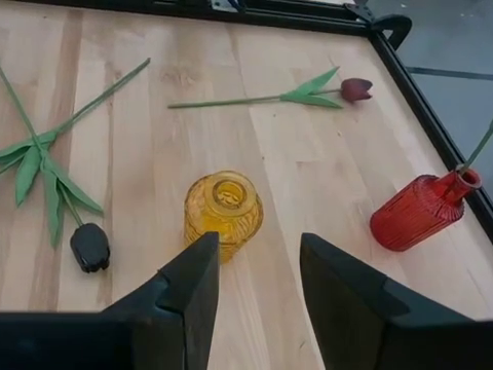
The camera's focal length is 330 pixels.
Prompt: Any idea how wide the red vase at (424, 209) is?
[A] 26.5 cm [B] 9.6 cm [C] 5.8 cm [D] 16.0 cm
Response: [C]

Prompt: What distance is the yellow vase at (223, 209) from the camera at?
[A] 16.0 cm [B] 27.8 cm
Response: [B]

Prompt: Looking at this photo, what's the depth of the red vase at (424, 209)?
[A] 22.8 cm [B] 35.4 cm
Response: [B]

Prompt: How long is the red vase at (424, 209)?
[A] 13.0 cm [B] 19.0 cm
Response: [A]

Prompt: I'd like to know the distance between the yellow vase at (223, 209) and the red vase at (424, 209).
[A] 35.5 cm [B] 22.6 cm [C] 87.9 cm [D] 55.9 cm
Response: [B]

